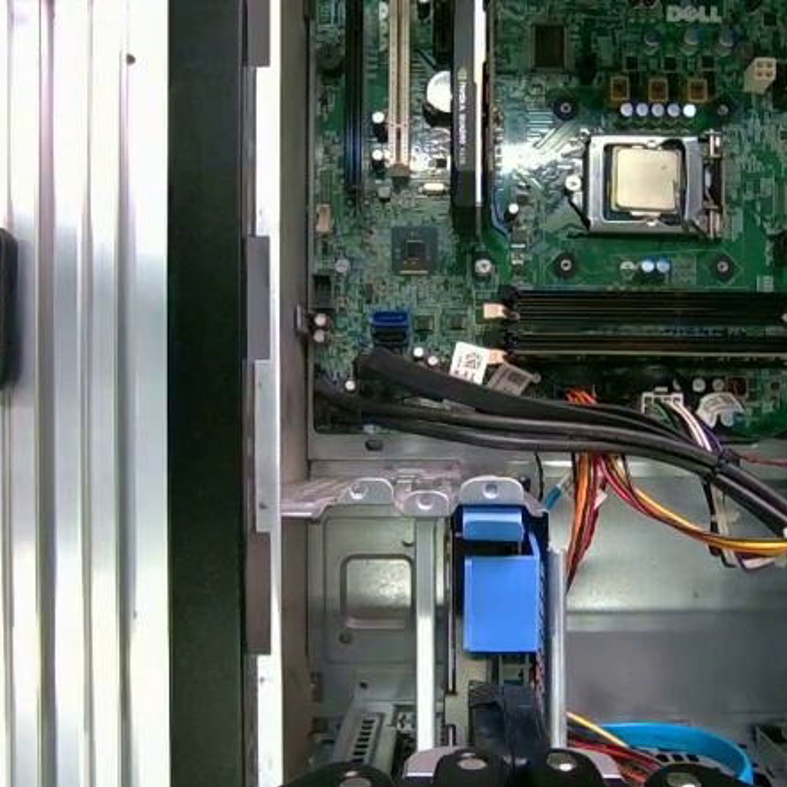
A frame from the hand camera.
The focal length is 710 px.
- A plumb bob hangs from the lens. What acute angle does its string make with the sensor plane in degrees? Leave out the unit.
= 84
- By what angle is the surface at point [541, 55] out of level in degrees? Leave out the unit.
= 3
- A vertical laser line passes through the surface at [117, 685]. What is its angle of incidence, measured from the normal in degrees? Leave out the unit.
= 0
